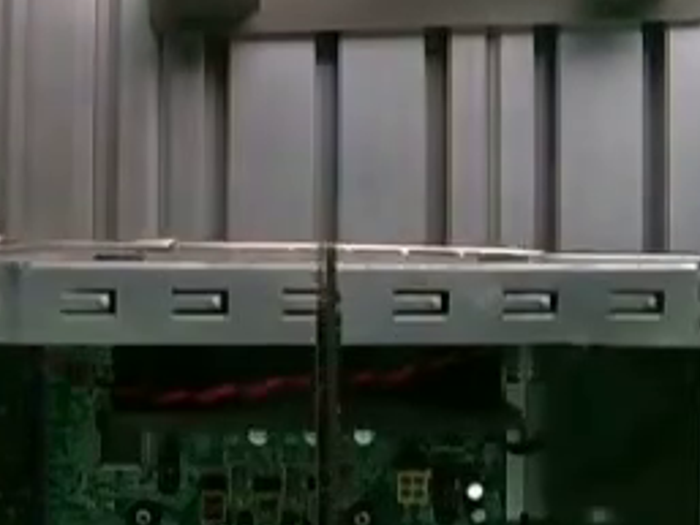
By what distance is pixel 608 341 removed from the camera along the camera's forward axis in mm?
225

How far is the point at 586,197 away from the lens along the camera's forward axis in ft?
1.294

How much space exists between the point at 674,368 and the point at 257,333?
0.101m

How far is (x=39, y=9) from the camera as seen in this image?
0.375 m

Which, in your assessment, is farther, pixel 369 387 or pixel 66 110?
pixel 66 110

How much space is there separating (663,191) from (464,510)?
0.134 meters

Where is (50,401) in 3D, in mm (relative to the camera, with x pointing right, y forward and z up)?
(-103, 365, -47)

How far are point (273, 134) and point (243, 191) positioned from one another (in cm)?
2.3

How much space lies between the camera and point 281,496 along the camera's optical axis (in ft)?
1.204

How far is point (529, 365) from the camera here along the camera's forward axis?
0.383 meters

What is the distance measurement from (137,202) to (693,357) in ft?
0.680

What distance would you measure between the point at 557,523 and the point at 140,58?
211mm

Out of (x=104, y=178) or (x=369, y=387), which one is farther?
(x=104, y=178)

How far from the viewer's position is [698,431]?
24.2 centimetres

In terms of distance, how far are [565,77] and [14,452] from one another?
229 millimetres

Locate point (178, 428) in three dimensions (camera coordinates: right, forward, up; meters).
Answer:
(-0.036, 0.228, -0.035)

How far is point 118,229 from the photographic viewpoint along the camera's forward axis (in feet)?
1.243

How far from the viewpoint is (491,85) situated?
392 mm

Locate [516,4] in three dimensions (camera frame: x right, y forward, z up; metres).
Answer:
(0.059, 0.386, 0.092)

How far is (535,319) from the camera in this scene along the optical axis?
221 millimetres

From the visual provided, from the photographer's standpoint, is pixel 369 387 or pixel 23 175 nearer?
pixel 369 387
